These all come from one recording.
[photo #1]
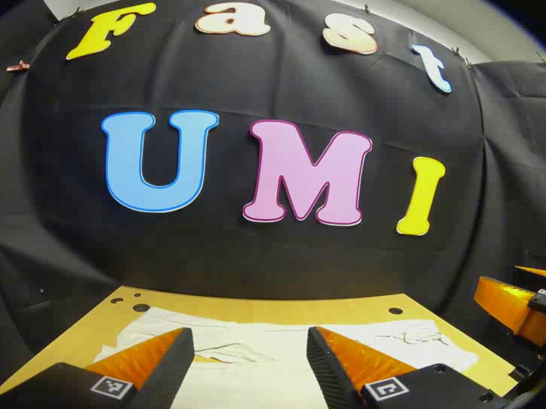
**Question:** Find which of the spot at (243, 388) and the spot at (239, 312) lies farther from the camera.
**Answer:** the spot at (239, 312)

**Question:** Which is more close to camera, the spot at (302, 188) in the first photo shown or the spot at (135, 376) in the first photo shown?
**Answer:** the spot at (135, 376) in the first photo shown

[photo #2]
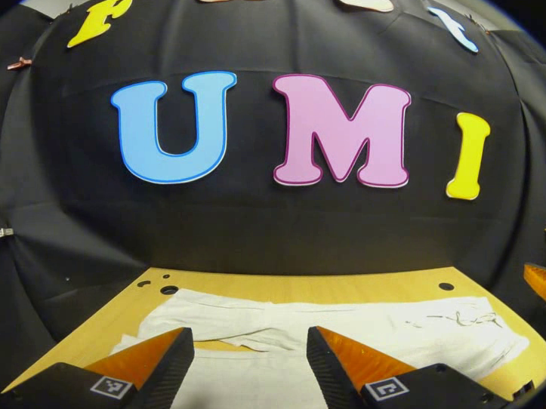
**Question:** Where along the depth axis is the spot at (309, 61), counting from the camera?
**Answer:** 469mm

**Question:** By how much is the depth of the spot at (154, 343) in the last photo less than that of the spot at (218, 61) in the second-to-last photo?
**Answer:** 440mm

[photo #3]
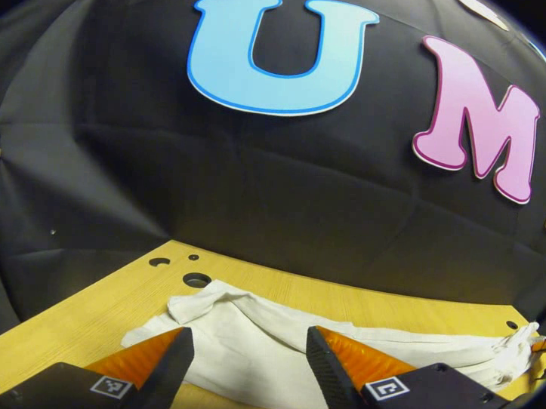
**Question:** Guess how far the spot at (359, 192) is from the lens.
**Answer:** 387mm

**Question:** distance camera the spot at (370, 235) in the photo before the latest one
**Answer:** 608mm

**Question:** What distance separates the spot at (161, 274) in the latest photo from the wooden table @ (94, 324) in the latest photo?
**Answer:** 179mm

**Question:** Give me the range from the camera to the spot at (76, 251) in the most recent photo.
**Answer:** 445mm

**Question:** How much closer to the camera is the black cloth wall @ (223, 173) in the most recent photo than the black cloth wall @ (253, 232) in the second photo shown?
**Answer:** 192mm

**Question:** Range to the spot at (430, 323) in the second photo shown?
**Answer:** 415mm

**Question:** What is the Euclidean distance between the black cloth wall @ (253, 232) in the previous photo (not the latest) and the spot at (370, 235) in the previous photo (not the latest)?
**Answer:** 314mm

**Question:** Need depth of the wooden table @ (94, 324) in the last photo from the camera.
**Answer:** 213mm

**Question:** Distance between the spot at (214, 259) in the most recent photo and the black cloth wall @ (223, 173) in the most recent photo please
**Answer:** 209mm

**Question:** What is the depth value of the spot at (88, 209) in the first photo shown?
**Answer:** 564mm

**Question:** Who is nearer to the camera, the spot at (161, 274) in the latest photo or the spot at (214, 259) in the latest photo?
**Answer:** the spot at (161, 274) in the latest photo

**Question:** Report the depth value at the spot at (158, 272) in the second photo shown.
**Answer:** 690mm

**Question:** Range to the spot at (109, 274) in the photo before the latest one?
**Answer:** 645mm

